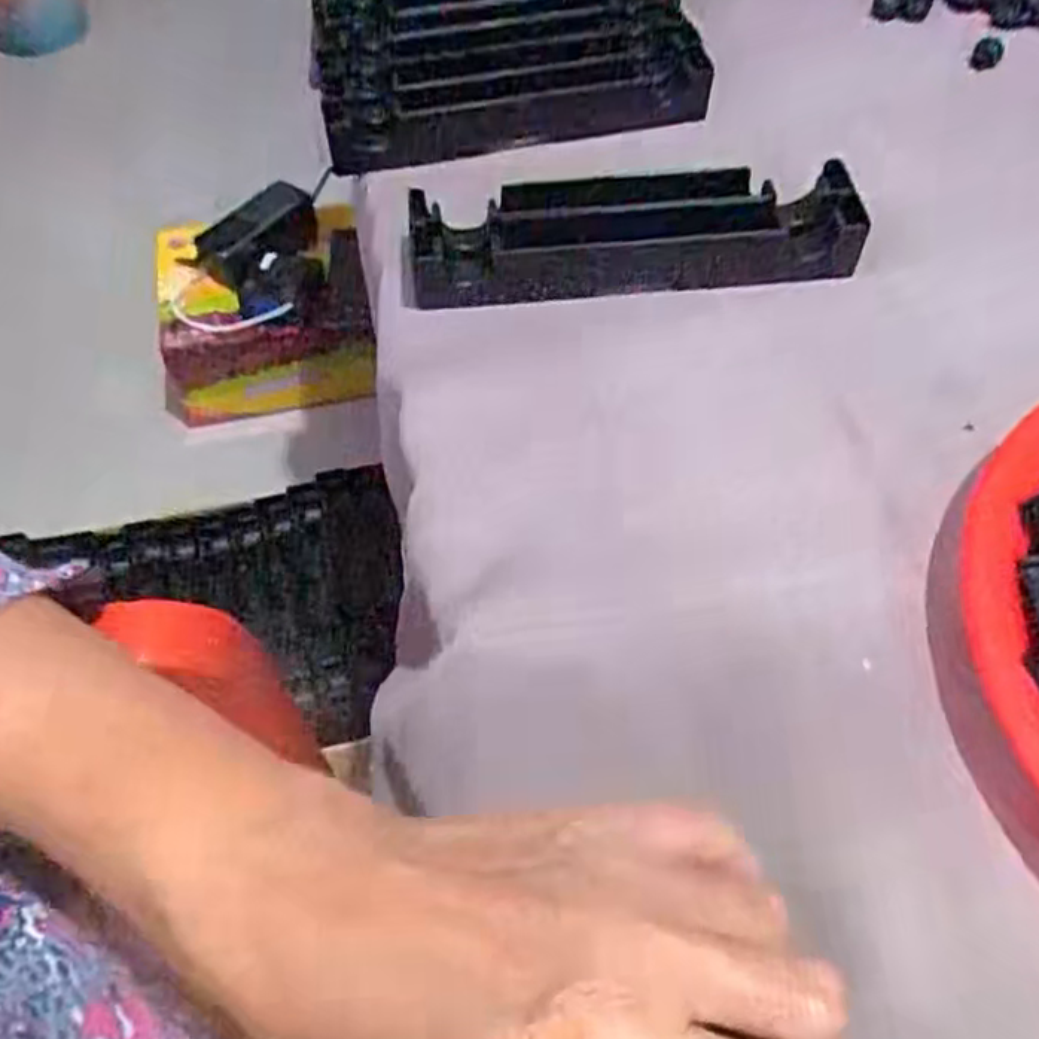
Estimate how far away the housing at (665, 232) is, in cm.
44.3
